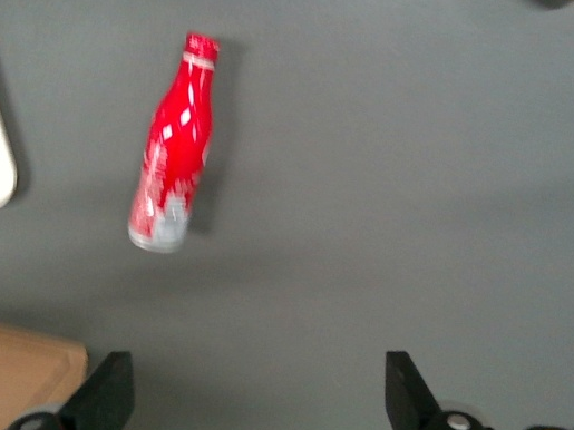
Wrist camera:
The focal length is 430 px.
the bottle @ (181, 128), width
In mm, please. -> 49 millimetres
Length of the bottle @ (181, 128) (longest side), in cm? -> 18.7 centimetres
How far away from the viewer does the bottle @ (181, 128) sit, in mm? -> 350 millimetres
